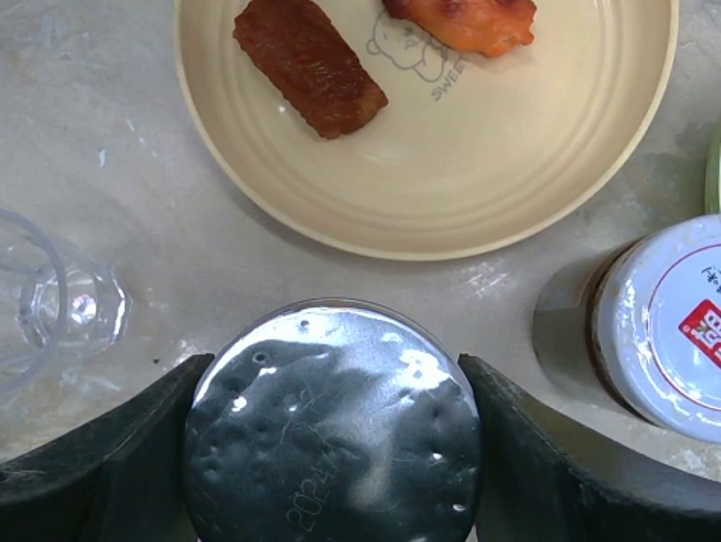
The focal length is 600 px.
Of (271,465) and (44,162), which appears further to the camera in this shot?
(44,162)

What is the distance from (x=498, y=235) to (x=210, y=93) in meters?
0.131

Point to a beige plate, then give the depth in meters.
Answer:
(431, 168), 0.257 meters

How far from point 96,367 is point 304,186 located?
122 millimetres

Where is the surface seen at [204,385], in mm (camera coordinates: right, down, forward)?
(-28, 21, 106)

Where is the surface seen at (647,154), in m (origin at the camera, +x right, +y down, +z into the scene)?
(0.121, -0.049, 0.258)

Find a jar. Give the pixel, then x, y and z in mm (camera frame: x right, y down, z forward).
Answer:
[712,323], at (91, 14, 156)

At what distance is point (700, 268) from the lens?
0.158 meters

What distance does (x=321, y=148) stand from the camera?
26.1 centimetres

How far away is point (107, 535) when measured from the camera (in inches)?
3.00

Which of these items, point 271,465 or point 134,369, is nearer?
point 271,465

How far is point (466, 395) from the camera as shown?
0.106 m

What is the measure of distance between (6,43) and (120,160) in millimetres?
81

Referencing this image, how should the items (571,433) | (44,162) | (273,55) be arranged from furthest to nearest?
(44,162), (273,55), (571,433)

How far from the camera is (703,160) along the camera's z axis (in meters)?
0.256

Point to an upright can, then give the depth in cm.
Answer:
[332, 457], 10.2 cm

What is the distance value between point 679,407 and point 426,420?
0.088 meters

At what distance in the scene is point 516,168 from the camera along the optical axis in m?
0.255

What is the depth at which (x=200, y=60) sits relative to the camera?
0.821ft

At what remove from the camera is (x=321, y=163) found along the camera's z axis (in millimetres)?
259
